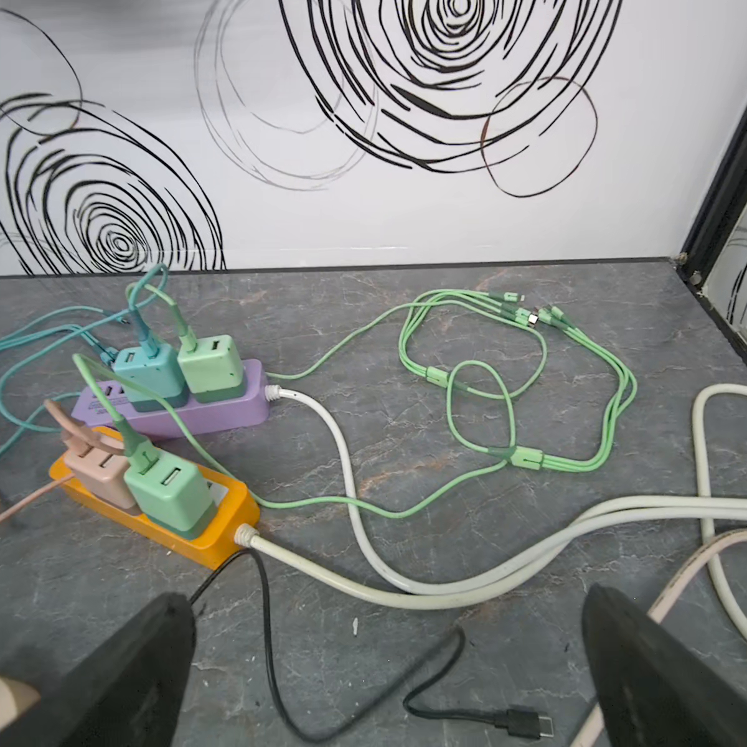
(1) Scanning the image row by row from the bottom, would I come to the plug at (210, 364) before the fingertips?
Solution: No.
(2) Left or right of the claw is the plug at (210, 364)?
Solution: From what I can see, left.
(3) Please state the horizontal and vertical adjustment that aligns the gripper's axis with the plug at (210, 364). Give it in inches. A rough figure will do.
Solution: The gripper should go 5 inches to the left and 2 inches down.
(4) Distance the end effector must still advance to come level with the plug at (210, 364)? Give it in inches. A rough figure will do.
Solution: 9 inches ahead.
